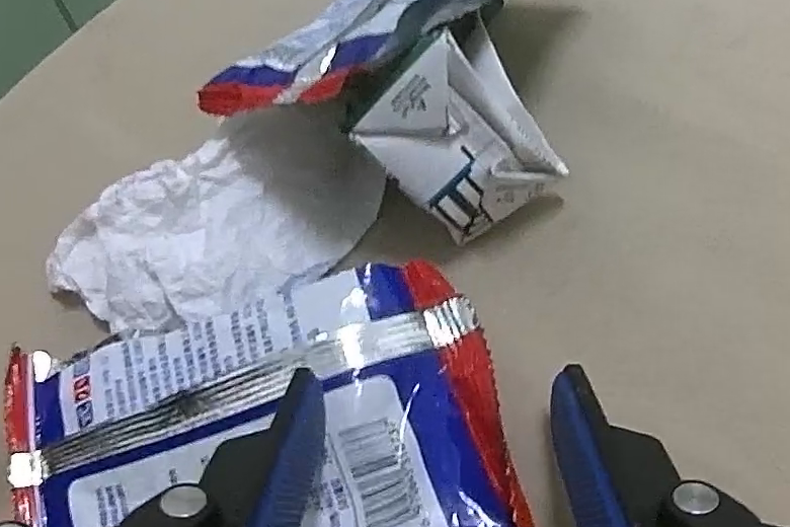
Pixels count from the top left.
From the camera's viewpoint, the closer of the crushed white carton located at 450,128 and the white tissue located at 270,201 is the crushed white carton.
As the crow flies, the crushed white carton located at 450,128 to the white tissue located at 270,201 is 0.059m.
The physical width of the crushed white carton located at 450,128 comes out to 0.040m.
